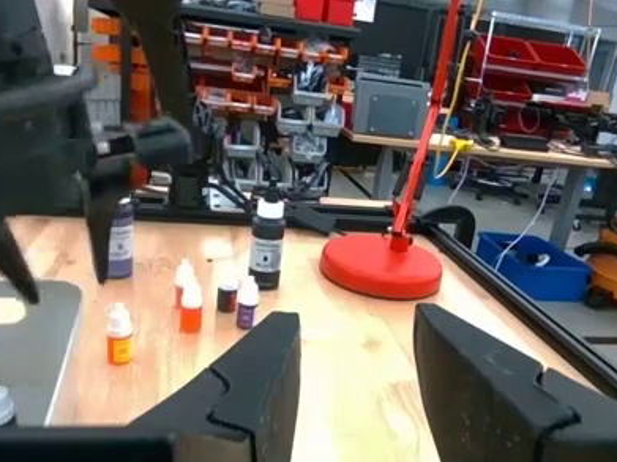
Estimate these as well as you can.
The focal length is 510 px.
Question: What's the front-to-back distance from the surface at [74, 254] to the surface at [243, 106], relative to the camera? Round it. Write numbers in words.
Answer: one hundred eighty-two centimetres

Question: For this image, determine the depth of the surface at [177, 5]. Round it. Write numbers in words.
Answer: forty-nine centimetres

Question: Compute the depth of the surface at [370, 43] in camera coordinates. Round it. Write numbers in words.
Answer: four hundred ninety-seven centimetres

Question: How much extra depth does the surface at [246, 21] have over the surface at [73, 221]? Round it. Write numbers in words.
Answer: one hundred sixty-nine centimetres

